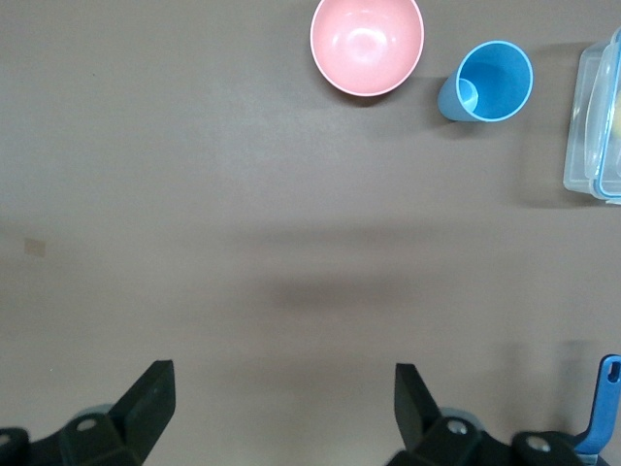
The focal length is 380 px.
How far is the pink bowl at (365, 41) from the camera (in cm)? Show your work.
Real span ≈ 13.2 cm
Opposite edges: (311, 48), (421, 48)
Span in the image = 421 − 311 = 110 px
Distance = focal length × real span ÷ span in the image = 380 × 13.2 ÷ 110 = 45.6 cm
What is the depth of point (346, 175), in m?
0.522
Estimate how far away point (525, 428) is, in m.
0.592
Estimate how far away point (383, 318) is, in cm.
55.9
